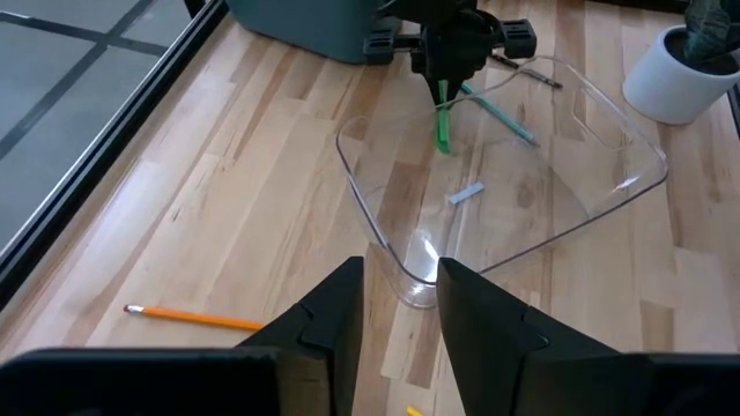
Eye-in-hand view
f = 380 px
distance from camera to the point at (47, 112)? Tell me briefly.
Measured from the camera, the point at (47, 112) is 1690 millimeters away.
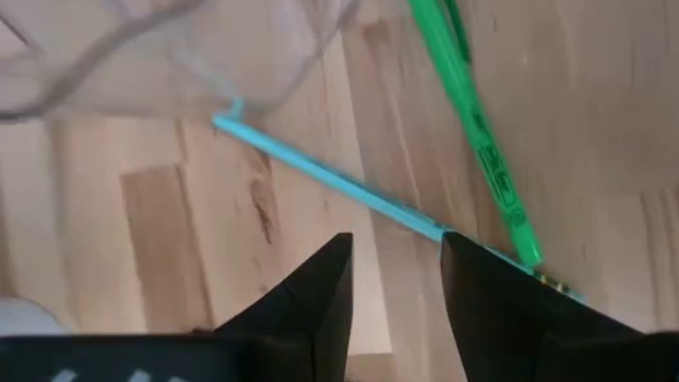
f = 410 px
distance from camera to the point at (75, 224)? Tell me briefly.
Measured from the camera, the point at (75, 224) is 237 millimeters away.
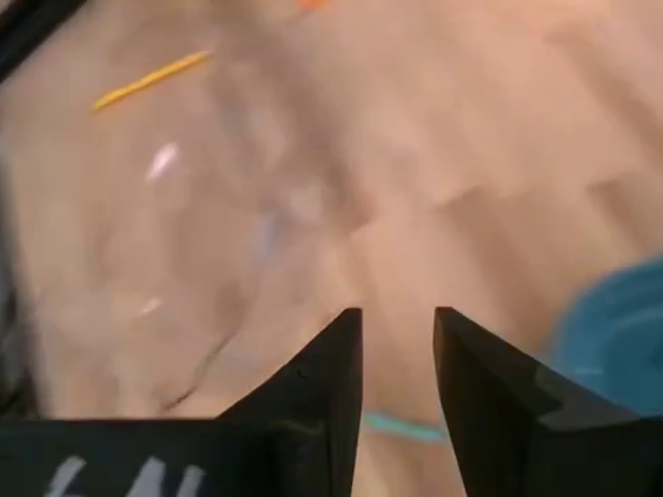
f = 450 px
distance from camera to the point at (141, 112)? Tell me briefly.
Measured from the camera, the point at (141, 112) is 491 millimeters away.
